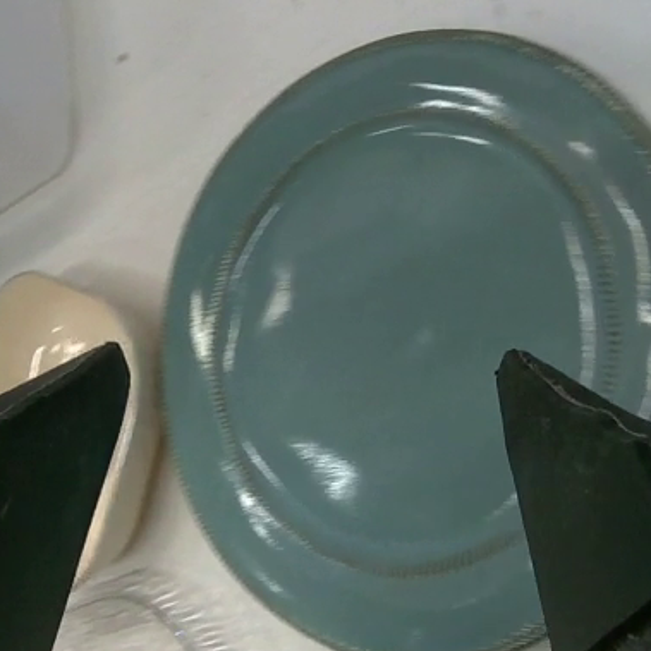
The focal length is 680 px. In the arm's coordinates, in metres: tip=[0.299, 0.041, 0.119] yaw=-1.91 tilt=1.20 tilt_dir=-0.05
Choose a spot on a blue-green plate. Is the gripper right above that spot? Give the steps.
Blue-green plate: at (447, 203)
Where the gripper would land: (489, 393)
Gap right in the image ≈ -0.013 m
Gap up in the image ≈ 0.070 m
Image right, in the arm's axes = (cos(yaw), sin(yaw)) = (cos(-1.91), sin(-1.91)) = (-0.333, -0.943)
Image up, in the arm's axes = (-sin(yaw), cos(yaw)) = (0.943, -0.333)
Move = gap right × image right + gap up × image up = -0.013 × (-0.333, -0.943) + 0.070 × (0.943, -0.333) = (0.070, -0.011) m
New position = tip + move = (0.299, 0.041) + (0.070, -0.011) = (0.369, 0.030) m
Length of the move = √(0.070² + (-0.011)²) = 0.071 m
Lined up (within 0.02 m)? 0.071 ≥ 0.02, so no
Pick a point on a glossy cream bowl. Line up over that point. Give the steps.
Glossy cream bowl: at (38, 323)
Where the gripper would land: (489, 393)
Gap right in the image ≈ -0.256 m
Gap up in the image ≈ 0.046 m
Image right, in the arm's axes = (cos(yaw), sin(yaw)) = (cos(-1.91), sin(-1.91)) = (-0.333, -0.943)
Image up, in the arm's axes = (-sin(yaw), cos(yaw)) = (0.943, -0.333)
Move = gap right × image right + gap up × image up = -0.256 × (-0.333, -0.943) + 0.046 × (0.943, -0.333) = (0.129, 0.226) m
New position = tip + move = (0.299, 0.041) + (0.129, 0.226) = (0.428, 0.267) m
Length of the move = √(0.129² + 0.226²) = 0.260 m
Lined up before the move (within 0.02 m)? 0.260 ≥ 0.02, so no
